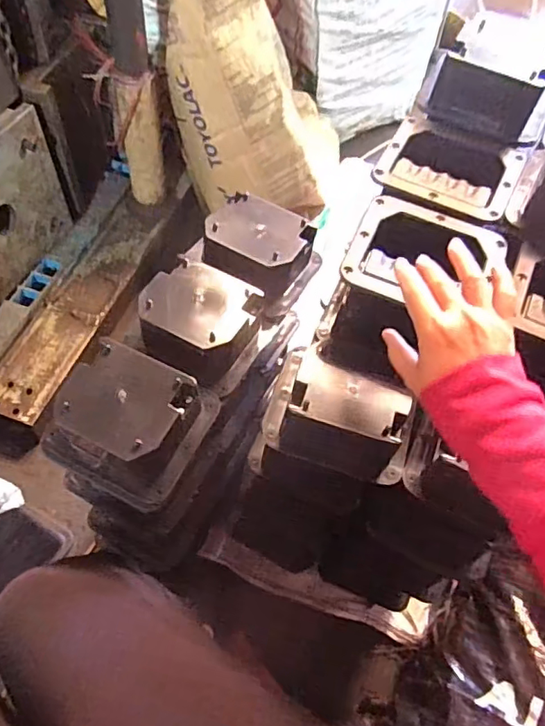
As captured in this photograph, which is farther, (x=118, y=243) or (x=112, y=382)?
(x=118, y=243)

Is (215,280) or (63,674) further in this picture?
(215,280)

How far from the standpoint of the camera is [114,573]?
1.713 feet

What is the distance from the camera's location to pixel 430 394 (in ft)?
1.416

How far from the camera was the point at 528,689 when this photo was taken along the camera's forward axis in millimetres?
662

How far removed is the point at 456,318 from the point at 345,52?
3.895 ft

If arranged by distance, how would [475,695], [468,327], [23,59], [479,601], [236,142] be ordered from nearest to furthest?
[468,327] → [475,695] → [479,601] → [23,59] → [236,142]

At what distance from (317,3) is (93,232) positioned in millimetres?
701

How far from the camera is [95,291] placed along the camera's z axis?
3.683 feet

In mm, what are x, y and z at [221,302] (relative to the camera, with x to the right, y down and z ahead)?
(-56, -63, 581)

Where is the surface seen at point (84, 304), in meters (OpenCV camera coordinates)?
(-0.391, -0.118, 1.100)

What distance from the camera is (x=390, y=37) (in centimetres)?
138.8

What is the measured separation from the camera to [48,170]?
42.86 inches

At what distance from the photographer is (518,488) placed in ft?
1.251

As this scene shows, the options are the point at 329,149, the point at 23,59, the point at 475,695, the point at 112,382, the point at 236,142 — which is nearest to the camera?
the point at 112,382

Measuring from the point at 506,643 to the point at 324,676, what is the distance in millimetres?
380

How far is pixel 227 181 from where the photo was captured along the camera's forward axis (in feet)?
3.966

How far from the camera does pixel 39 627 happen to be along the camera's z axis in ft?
1.550

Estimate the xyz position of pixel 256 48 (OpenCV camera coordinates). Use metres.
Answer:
(-0.035, -0.590, 1.081)

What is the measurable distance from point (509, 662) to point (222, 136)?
1.058 meters

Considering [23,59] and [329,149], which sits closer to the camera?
[23,59]

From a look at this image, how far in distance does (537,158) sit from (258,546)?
68.0 centimetres

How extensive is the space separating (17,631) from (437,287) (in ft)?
1.612
